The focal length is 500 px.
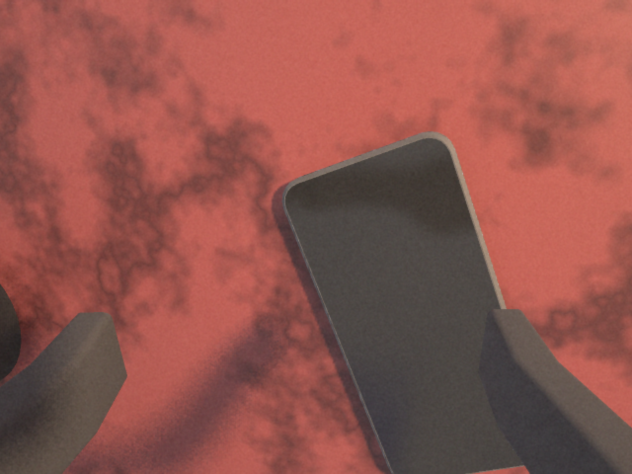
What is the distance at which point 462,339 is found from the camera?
0.689 feet

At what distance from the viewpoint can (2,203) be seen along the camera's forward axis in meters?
0.264

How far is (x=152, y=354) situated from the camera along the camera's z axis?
267 mm

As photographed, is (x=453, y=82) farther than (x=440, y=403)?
No

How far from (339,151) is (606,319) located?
0.430ft

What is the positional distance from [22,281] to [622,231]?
292 millimetres

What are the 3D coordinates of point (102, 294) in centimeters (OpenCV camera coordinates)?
(-11.0, 3.0, 26.5)

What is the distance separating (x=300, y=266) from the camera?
0.754 ft

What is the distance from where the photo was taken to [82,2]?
221 mm

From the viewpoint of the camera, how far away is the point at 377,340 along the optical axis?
221 millimetres

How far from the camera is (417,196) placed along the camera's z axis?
0.198 m

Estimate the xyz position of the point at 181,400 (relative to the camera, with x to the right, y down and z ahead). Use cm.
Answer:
(-7.2, 8.8, 27.2)

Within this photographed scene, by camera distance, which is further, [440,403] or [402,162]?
[440,403]

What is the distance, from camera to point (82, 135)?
0.240 meters

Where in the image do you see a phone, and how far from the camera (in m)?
(407,299), 0.212 m

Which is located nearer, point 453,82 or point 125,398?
point 453,82

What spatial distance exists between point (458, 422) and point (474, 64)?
0.154 metres

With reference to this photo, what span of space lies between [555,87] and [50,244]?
24.7 cm
